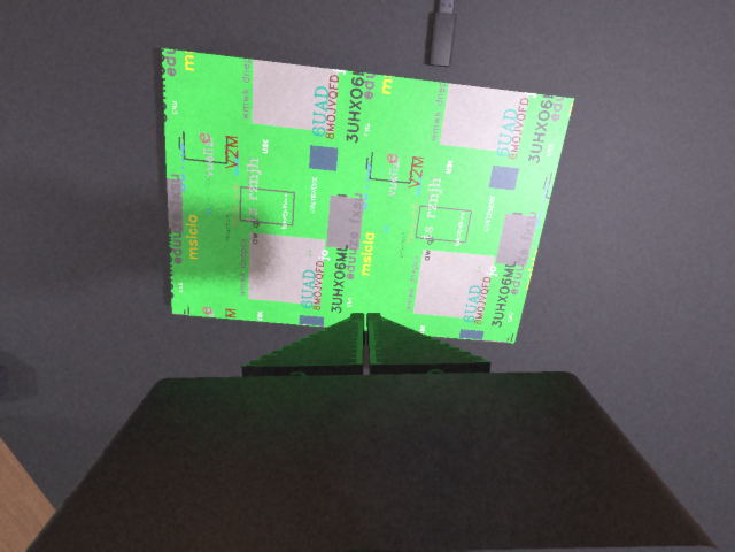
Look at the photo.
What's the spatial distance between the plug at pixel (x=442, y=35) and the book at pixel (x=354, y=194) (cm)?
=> 9.2
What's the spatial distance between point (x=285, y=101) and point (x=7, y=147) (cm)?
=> 15.7
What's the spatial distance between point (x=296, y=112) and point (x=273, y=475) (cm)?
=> 19.5
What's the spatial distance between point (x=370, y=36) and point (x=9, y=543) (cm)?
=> 183.9
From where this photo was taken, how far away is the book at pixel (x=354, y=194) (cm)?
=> 24.5
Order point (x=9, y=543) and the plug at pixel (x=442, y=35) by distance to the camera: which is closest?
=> plug at pixel (x=442, y=35)
